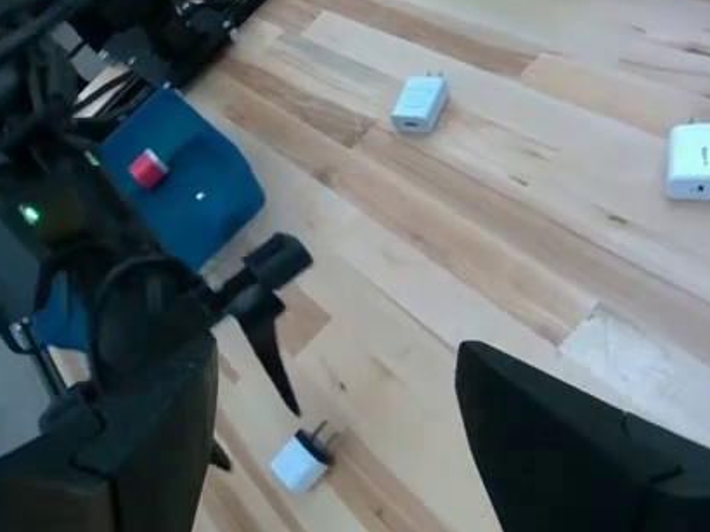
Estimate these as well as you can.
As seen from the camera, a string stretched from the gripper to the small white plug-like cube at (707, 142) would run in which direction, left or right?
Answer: Right.
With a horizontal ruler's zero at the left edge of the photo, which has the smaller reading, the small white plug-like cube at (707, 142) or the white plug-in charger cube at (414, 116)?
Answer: The white plug-in charger cube.
